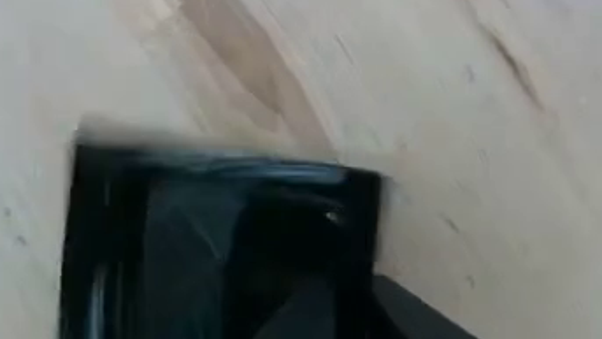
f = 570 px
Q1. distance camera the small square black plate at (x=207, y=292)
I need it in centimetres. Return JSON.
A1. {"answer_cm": 11.2}

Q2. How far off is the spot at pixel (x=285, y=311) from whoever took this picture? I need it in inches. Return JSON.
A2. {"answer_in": 3.4}

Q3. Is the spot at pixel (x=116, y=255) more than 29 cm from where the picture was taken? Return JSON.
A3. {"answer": false}

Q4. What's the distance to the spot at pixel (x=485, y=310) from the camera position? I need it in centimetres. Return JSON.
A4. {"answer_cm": 10.6}

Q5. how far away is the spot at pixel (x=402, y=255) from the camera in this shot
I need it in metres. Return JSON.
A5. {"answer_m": 0.111}

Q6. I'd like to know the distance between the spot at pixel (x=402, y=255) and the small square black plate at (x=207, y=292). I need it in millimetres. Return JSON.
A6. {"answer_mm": 39}

